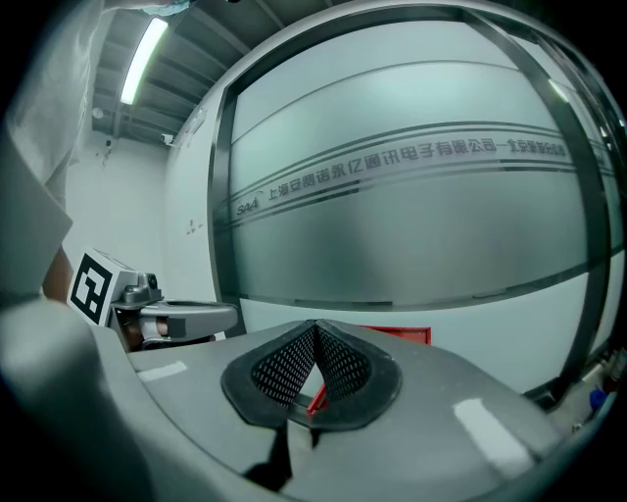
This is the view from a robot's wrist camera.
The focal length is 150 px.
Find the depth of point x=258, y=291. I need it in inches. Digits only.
30.5

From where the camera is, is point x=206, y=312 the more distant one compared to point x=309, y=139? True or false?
False

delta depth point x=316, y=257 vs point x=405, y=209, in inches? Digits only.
6.1

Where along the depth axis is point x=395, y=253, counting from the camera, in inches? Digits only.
18.5

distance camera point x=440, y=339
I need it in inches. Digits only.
15.6

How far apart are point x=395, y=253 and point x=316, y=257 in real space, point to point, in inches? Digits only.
11.8

